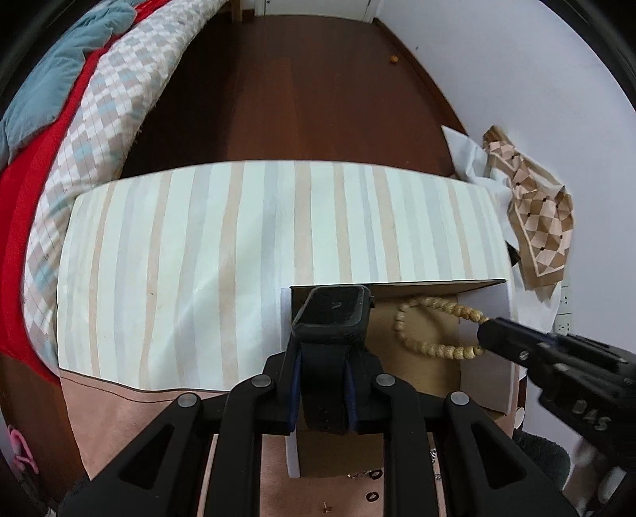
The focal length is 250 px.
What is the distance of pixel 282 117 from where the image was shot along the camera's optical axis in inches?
30.68

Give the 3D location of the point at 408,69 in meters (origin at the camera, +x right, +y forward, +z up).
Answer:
(0.533, 1.018, 1.198)

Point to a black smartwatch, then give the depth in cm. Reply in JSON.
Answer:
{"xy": [332, 314], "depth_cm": 10.9}

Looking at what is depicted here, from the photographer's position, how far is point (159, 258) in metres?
0.19

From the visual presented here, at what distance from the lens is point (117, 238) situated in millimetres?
184

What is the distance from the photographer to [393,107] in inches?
35.05

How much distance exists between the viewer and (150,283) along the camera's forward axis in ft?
0.60

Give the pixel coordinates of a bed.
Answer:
(60,139)

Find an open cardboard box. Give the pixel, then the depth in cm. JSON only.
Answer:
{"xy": [487, 378], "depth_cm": 16.8}

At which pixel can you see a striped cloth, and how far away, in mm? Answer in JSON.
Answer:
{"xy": [239, 247], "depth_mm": 200}

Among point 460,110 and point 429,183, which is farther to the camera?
point 460,110

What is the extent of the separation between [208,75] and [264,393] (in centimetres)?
130.9

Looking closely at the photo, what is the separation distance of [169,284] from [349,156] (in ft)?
2.49

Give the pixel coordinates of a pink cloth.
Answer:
[119, 418]

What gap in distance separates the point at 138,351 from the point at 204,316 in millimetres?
80

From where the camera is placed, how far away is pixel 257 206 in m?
0.21

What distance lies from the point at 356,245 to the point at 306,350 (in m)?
0.14

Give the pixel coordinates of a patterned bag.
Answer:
(537, 223)

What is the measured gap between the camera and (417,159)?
83.5 cm

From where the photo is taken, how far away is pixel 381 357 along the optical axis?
20.0 centimetres

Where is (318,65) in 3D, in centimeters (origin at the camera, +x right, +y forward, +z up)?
(-0.6, 89.8, 102.2)

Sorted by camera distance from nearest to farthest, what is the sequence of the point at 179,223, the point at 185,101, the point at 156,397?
the point at 156,397 → the point at 179,223 → the point at 185,101

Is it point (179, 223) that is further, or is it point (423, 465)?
point (179, 223)
